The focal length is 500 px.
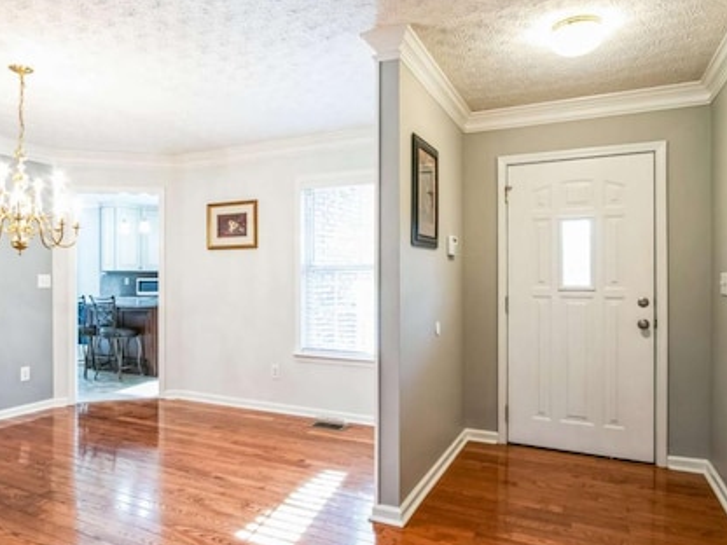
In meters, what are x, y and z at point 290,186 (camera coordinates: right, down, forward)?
(-0.65, -0.76, 4.42)

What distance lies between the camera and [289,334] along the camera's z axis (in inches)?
174

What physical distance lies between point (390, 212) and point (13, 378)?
3819mm

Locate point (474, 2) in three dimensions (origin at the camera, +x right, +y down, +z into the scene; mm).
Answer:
(473, -1164, 2200)

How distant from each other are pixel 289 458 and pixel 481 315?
1675 millimetres

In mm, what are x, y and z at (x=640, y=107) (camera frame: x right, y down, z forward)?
(1762, -1056, 3308)

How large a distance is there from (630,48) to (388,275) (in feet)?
5.63

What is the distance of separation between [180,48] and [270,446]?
2619mm

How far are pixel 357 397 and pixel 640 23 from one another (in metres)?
3.13

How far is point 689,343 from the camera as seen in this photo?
10.6 feet

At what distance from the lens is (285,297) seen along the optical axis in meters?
4.43

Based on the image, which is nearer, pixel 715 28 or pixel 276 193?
pixel 715 28

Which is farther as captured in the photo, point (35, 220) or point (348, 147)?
point (348, 147)

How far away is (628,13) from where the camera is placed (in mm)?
2325

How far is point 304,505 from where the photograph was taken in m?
2.66

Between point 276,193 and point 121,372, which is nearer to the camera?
point 276,193

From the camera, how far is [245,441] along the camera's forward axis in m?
3.68

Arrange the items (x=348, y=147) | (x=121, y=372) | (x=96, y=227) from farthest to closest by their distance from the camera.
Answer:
(x=96, y=227) → (x=121, y=372) → (x=348, y=147)

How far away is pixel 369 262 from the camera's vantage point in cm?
417

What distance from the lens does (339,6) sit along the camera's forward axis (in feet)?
7.23

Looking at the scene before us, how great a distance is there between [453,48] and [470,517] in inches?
94.6

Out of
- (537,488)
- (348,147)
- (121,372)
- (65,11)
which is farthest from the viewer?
(121,372)

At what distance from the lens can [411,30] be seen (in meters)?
2.44
